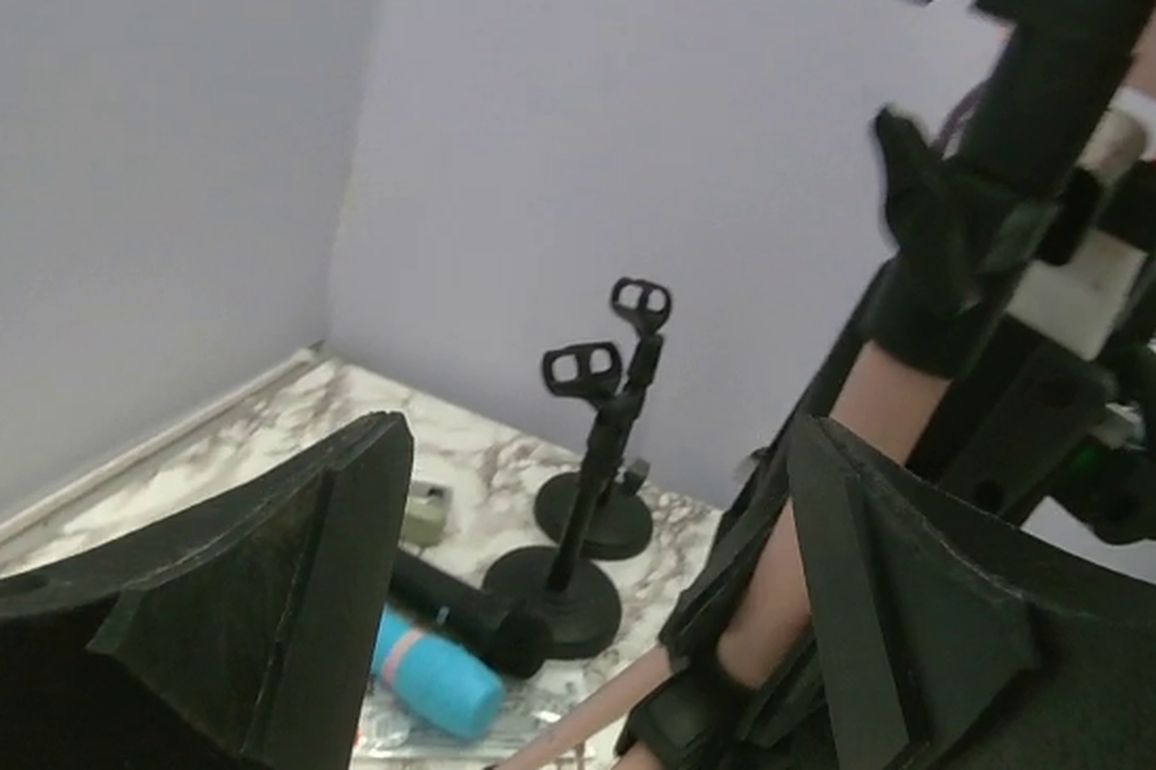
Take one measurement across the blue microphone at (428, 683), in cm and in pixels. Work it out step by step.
Physical size: about 4.6 cm
Opposite edges: (412, 712), (452, 643)
Size in pixels = sqrt((452 - 412)^2 + (712 - 643)^2) = 80 px
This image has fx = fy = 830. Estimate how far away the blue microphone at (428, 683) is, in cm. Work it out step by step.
Distance = focal length * physical size / size in pixels = 830 * 4.6 / 80 = 47.7 cm
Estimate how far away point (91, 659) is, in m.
0.062
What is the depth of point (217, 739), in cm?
8.1
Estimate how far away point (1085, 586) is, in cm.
7.1
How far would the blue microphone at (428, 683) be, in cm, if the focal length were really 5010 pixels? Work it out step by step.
Distance = focal length * physical size / size in pixels = 5010 * 4.6 / 80 = 288.1 cm
